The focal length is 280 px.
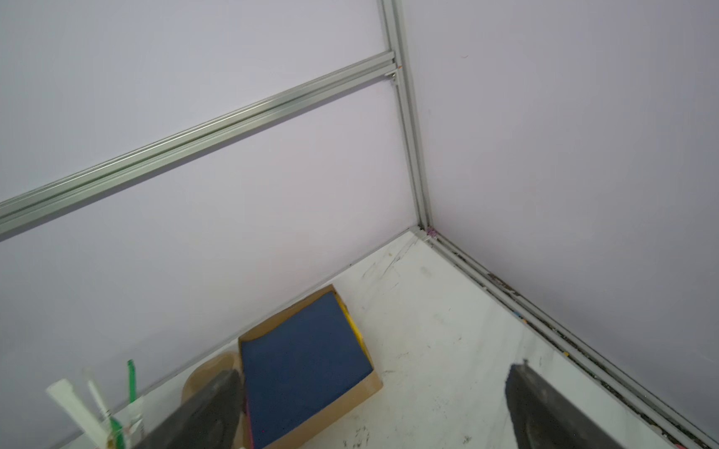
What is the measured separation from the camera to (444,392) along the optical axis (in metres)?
0.438

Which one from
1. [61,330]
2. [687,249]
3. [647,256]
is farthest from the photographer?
[61,330]

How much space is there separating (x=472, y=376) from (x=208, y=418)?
0.461 metres

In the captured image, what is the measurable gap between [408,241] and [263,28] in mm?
508

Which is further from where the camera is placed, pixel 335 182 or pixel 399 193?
pixel 399 193

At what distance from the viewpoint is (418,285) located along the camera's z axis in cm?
60.5

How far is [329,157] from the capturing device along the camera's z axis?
0.591 m

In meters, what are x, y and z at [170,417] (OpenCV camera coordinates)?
(-0.048, 0.046, 0.075)

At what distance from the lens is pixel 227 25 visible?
0.429 metres

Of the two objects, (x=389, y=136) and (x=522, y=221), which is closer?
(x=522, y=221)

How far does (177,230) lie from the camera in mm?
520

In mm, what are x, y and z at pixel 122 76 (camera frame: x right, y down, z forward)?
(-329, -193, 403)

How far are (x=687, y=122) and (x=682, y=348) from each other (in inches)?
10.68

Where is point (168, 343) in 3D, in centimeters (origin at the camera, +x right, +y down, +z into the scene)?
(-39.6, 23.1, 60.5)

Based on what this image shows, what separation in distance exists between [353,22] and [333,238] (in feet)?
1.365

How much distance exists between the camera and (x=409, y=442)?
1.326ft

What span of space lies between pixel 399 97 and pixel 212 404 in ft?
1.971

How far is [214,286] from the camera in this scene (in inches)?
23.52

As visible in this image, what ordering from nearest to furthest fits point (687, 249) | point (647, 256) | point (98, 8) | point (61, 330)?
point (687, 249) → point (647, 256) → point (98, 8) → point (61, 330)

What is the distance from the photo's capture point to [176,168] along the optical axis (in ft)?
1.567

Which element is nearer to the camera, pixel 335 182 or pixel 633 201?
pixel 633 201

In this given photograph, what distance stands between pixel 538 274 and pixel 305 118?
508mm

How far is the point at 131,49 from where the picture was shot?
1.295 feet
